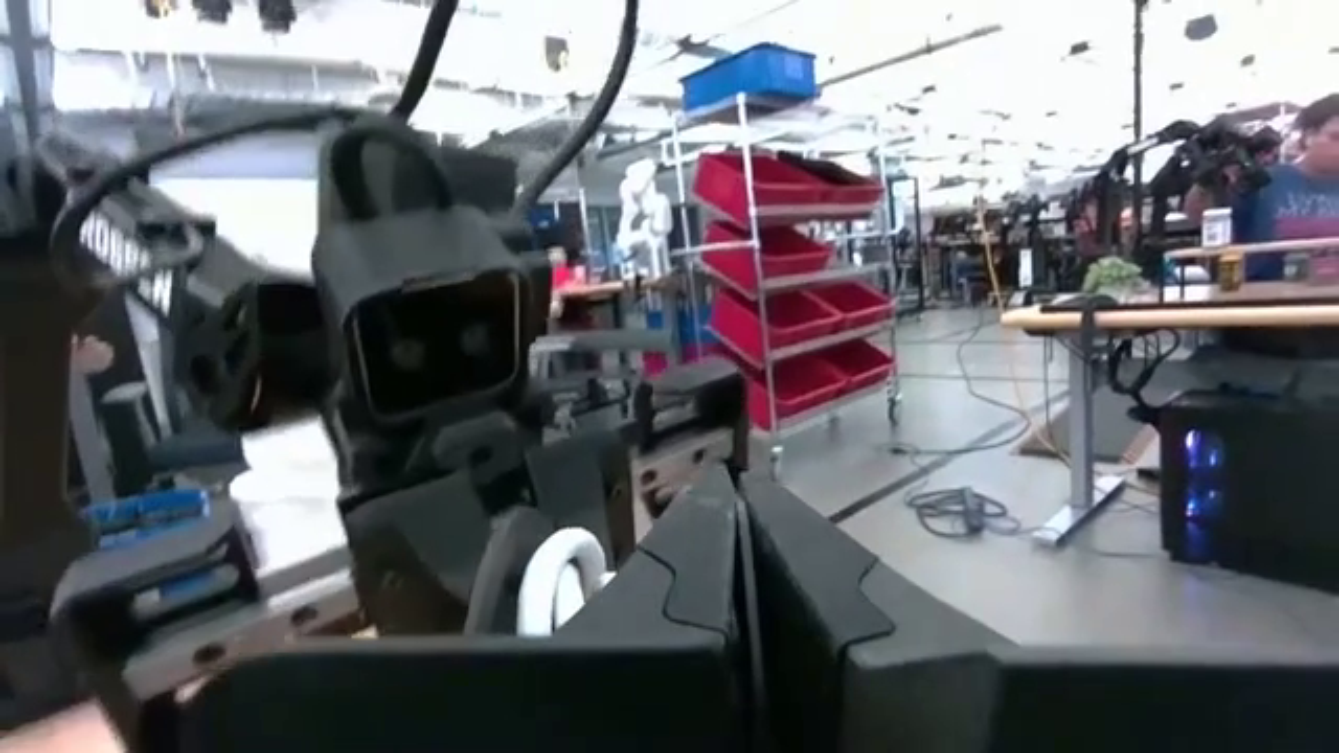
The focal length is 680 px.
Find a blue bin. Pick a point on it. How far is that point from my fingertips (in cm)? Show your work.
Where the fingertips would meet: pixel (738, 495), depth ≈ 10.9 cm
Blue bin: pixel (764, 72), depth ≈ 289.2 cm
Ahead = object depth - fingertip depth = 289.2 - 10.9 = 278.3 cm
Right of the fingertips ≈ 38.6 cm
Down from the fingertips ≈ -134.4 cm
Distance = √(ahead² + right² + down²) = √(278.3² + 38.6² + (-134.4)²) = 311.5 cm
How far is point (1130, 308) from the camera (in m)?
1.917
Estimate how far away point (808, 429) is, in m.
3.912
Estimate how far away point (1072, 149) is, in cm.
476.5
